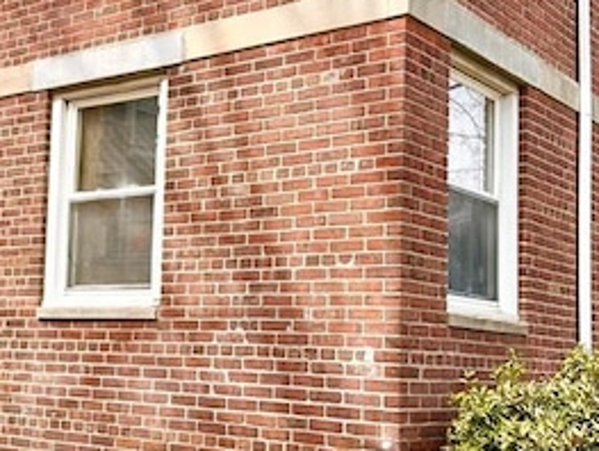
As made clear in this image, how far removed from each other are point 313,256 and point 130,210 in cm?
166

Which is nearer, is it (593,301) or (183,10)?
(183,10)

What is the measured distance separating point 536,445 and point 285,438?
1371 millimetres

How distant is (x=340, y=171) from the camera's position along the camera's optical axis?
20.3 ft

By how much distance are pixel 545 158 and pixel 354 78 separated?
2220 millimetres

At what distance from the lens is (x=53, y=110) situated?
7.69 metres

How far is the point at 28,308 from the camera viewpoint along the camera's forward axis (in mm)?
7517

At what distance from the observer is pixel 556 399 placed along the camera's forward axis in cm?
600

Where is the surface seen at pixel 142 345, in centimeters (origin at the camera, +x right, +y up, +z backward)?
(-103, -79, -683)

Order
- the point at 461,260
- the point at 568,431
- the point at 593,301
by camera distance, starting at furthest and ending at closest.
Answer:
the point at 593,301
the point at 461,260
the point at 568,431

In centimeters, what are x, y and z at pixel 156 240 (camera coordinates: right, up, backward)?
(-96, -10, -695)

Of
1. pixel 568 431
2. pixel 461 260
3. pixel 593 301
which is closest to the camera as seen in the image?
pixel 568 431

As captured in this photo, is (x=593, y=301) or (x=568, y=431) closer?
(x=568, y=431)

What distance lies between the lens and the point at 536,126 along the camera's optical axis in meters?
7.77

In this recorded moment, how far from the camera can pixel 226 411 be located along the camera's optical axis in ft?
20.9

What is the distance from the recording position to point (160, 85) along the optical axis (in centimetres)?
715

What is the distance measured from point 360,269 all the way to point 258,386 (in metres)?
0.96

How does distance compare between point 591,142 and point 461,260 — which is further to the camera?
point 591,142

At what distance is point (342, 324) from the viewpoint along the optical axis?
6032 mm

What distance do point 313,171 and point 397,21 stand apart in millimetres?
981

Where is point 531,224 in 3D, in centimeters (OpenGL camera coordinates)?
(160, 1, -762)

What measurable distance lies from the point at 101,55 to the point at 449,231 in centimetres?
271

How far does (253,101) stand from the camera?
21.6 ft
